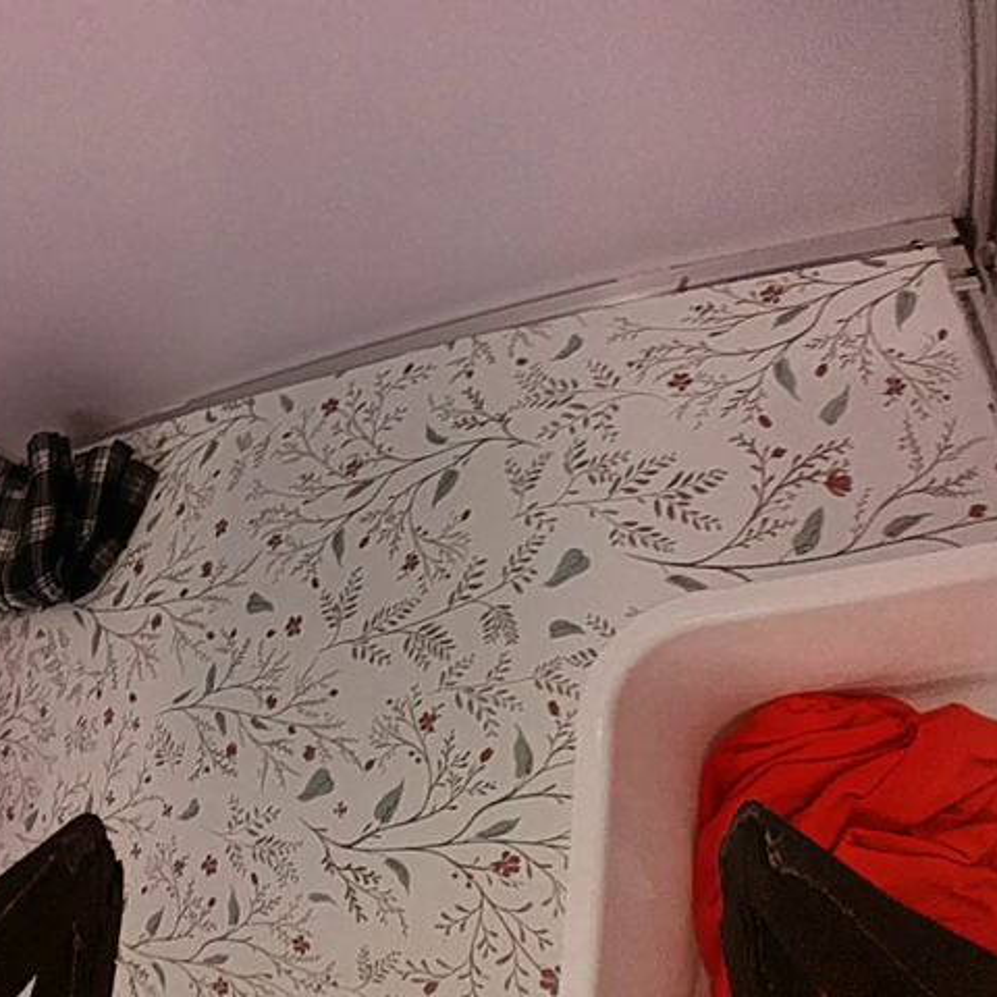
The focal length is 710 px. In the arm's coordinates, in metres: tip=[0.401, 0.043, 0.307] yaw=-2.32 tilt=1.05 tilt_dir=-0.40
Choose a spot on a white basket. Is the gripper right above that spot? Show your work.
White basket: at (634, 831)
Going straight down, the gripper lands at: (670, 838)
Gap right in the picture ~ -0.006 m
Gap up in the picture ~ 0.004 m
Picture right, in the arm's axes = (cos(yaw), sin(yaw)) = (cos(-2.32), sin(-2.32)) = (-0.681, -0.732)
Picture up, in the arm's axes = (-sin(yaw), cos(yaw)) = (0.732, -0.681)
Move = gap right * picture right + gap up * picture up = -0.006 * (-0.681, -0.732) + 0.004 * (0.732, -0.681) = (0.007, 0.002) m
New position = tip + move = (0.401, 0.043) + (0.007, 0.002) = (0.408, 0.045) m
Distance to move = sqrt(0.007**2 + 0.002**2) = 0.007 m
Lined up (within 0.02 m)? 0.007 < 0.02, so yes
